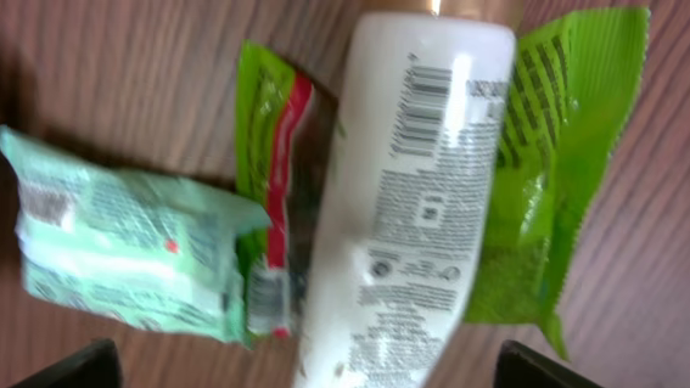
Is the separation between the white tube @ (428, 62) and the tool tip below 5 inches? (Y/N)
Y.

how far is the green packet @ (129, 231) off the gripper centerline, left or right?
Left by 3.0 inches.

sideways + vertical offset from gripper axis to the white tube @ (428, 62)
Right by 1.4 inches, up by 2.5 inches.

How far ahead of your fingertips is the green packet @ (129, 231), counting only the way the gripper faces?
Approximately 3.2 inches.

